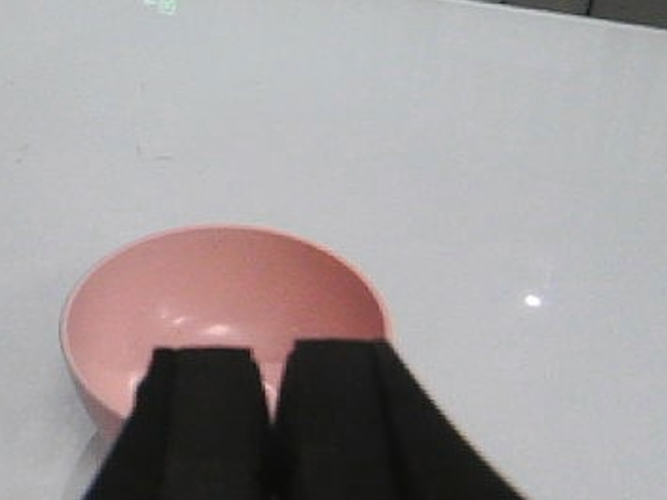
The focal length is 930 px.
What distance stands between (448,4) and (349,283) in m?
0.525

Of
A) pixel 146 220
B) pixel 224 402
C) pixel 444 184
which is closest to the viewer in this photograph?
pixel 224 402

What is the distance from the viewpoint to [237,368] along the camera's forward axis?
106 mm

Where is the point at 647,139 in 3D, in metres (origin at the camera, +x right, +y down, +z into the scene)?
(0.221, -0.080, 0.683)

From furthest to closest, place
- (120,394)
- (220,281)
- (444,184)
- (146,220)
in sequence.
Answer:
(444,184)
(146,220)
(220,281)
(120,394)

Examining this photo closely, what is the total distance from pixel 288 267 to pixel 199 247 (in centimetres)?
4.3

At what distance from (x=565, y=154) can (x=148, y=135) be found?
0.285 meters

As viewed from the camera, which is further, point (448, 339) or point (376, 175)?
point (376, 175)

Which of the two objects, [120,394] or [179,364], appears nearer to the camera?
[179,364]

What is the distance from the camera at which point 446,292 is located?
51.1 centimetres

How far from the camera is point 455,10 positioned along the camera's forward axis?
86.8 centimetres

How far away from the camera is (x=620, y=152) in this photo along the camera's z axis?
2.176ft

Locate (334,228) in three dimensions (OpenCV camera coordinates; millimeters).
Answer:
(1, -13, 552)

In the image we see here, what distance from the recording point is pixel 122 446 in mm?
93

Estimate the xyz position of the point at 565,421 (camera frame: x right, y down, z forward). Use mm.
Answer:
(103, 76, 442)

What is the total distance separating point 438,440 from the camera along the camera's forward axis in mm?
94

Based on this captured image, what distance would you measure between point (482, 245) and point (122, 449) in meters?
0.473

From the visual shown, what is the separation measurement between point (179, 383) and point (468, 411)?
351 millimetres

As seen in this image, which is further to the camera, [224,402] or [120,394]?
[120,394]

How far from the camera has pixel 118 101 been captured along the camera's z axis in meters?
0.659

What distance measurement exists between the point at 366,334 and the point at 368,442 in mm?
317

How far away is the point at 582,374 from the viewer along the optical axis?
470 mm

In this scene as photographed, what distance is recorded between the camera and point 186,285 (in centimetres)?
43.5
